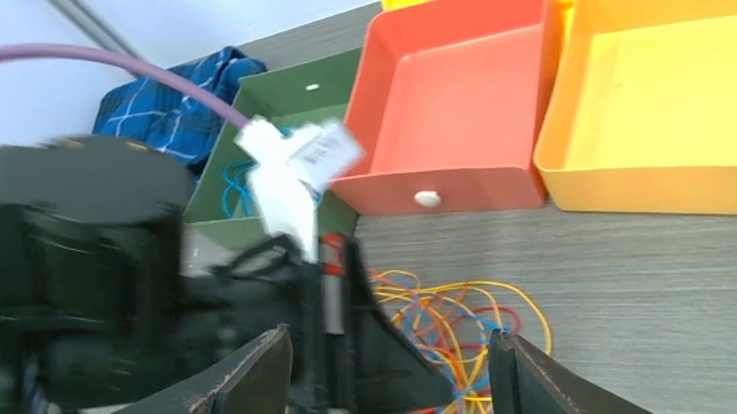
Prompt: How far do the arm's fingertips sit from the yellow bin seen at (x=689, y=109)? Use a full sentence.
Response: The distance separating the yellow bin seen at (x=689, y=109) from the fingertips is 0.377 metres.

Prompt: Tell me whether the red tray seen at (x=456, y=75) sits left of the fingers. Write 1 for yes and 0 for no.
Response: 0

Prompt: Tell me the along-axis distance from the gripper's tips to the red tray. Use a full sentence.
Response: The forward offset of the red tray from the gripper's fingertips along the approach axis is 0.414 metres.

